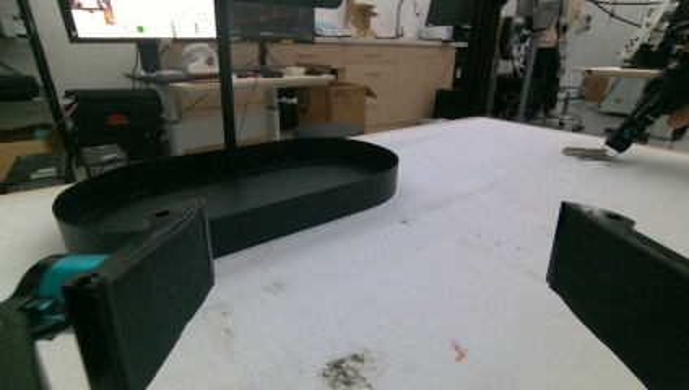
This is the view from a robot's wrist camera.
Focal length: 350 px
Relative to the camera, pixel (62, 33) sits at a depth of 2317 mm.
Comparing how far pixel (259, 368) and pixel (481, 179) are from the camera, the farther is pixel (481, 179).
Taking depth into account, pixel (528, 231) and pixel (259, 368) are 235 mm apart.
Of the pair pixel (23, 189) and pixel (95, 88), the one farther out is pixel (95, 88).
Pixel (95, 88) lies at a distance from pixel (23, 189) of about 1681 mm.
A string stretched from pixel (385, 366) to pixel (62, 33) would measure 3086 mm.
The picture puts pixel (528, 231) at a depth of 289 mm.
